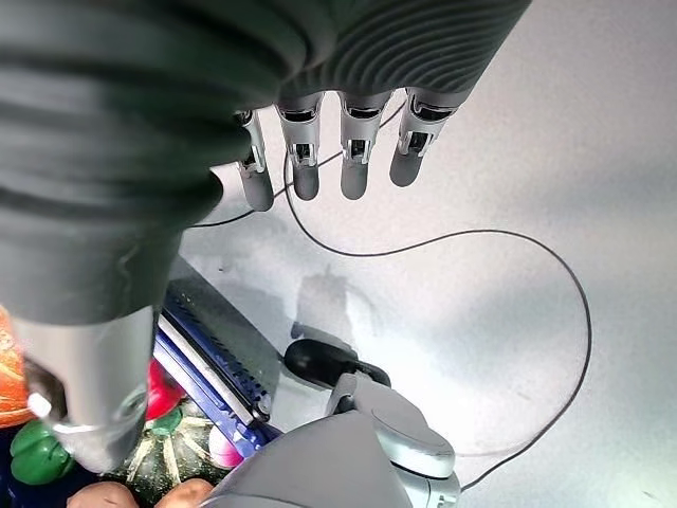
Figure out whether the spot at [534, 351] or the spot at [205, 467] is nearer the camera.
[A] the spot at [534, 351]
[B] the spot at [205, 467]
[B] the spot at [205, 467]
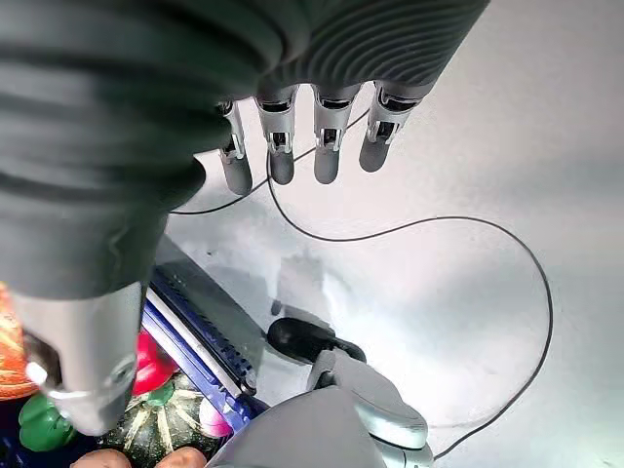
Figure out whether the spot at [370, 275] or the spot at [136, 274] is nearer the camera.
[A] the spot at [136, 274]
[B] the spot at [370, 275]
[A] the spot at [136, 274]
